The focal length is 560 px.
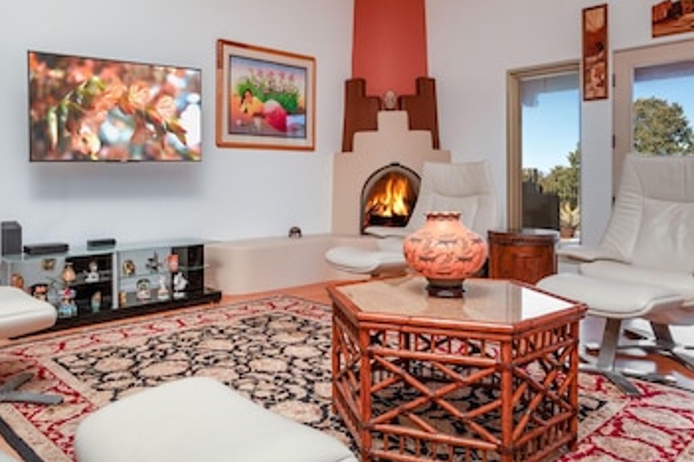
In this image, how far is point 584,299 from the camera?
2.58m

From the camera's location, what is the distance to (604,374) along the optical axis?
273 centimetres

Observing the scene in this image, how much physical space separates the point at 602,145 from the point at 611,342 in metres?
2.26

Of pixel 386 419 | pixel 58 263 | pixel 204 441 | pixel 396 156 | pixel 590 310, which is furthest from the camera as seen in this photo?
pixel 396 156

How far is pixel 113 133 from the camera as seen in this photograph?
11.9 ft

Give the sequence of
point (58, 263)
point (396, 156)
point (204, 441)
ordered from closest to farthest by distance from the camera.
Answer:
point (204, 441), point (58, 263), point (396, 156)

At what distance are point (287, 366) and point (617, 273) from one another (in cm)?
173

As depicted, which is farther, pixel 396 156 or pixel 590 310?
pixel 396 156

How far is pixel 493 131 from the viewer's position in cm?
510

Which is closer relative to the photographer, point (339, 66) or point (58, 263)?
point (58, 263)

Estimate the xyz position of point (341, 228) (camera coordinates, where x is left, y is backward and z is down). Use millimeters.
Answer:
(75, -5346, -49)

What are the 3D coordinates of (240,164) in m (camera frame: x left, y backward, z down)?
(0.93, -4.71, -0.58)

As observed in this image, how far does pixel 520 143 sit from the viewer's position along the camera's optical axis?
5.09 metres

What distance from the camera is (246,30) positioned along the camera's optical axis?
15.2ft

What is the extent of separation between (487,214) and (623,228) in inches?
37.2

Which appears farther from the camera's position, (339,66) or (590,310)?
(339,66)

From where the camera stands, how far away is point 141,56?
13.1ft

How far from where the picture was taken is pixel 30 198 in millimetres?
3546

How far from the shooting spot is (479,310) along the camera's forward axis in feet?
6.32

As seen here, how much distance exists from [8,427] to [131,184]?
229 cm

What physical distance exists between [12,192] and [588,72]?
4.34m

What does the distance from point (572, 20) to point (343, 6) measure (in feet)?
6.97

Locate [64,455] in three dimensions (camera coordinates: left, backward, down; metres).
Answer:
(0.94, -1.86, 0.74)
